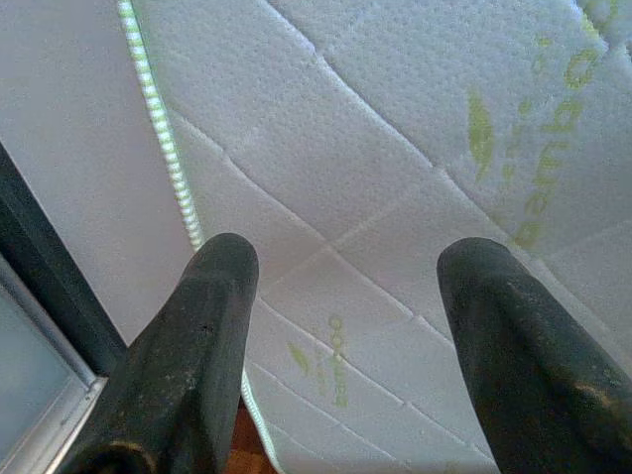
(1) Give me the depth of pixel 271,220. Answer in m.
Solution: Around 0.327 m.
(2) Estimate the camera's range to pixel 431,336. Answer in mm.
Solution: 377 mm, roughly.
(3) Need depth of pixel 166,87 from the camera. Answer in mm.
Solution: It's about 272 mm away.
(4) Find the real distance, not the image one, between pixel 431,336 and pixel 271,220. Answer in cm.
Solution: The distance is about 18.5 cm.
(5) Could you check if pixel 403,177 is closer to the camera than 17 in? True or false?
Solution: True.
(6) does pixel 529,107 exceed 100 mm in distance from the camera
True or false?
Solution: True.
